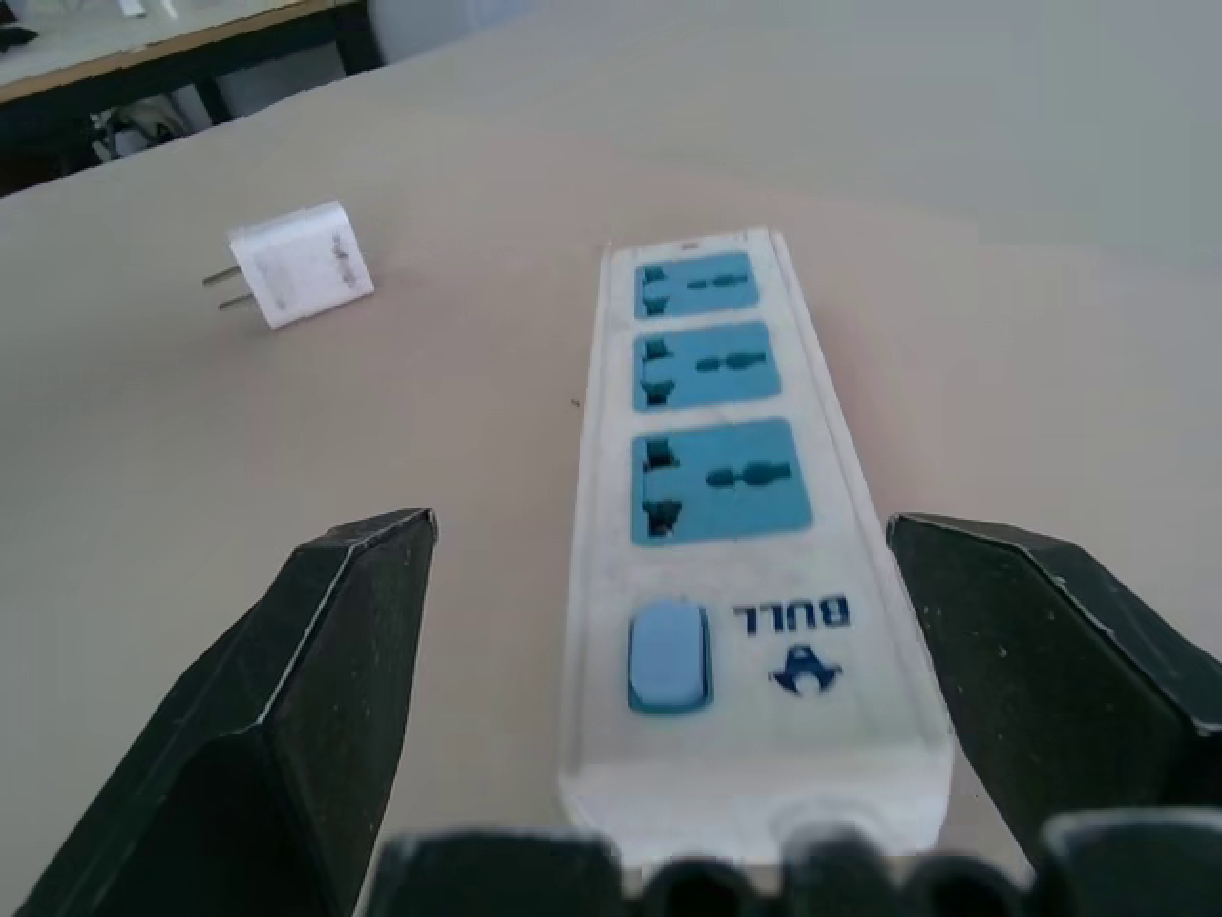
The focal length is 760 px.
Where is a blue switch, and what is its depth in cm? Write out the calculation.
Pixel: (669, 639)
Endpoints: (629, 657), (709, 657)
Apparent size = 709 - 629 = 80 px
Physical size ≈ 1.3 cm
Distance = focal length * physical size / apparent size = 760 * 1.3 / 80 = 12.3 cm
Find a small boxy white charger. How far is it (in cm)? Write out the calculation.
Pixel: (298, 258)
Endpoints: (267, 221), (300, 317)
Apparent size = sqrt((300 - 267)^2 + (317 - 221)^2) = 102 px
Physical size ≈ 3.7 cm
Distance = focal length * physical size / apparent size = 760 * 3.7 / 102 = 27.6 cm
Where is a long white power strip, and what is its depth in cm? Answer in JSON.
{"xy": [753, 702], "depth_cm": 11.3}
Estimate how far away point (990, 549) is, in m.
0.079
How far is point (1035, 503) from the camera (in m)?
0.183
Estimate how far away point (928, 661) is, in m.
0.101
